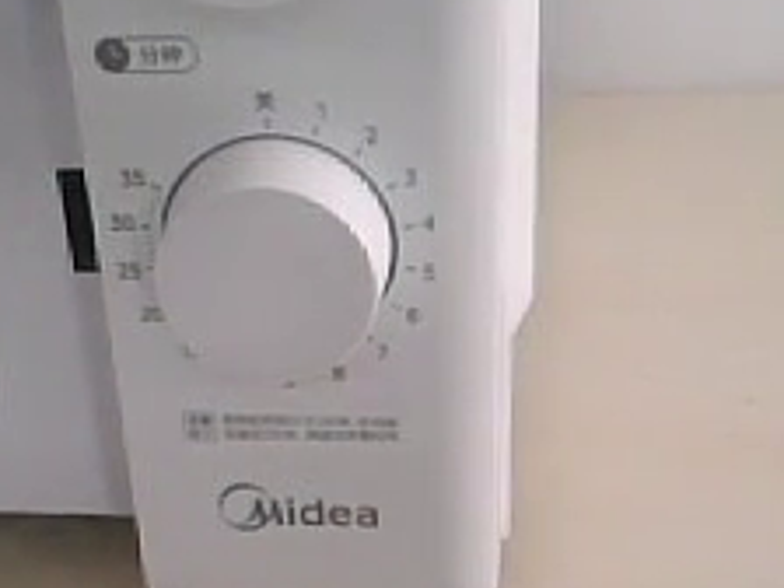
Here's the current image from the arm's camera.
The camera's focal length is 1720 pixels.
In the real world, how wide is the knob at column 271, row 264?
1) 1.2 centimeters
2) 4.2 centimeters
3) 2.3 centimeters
2)
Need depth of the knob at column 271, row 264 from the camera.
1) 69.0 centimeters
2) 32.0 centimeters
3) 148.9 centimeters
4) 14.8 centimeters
2)
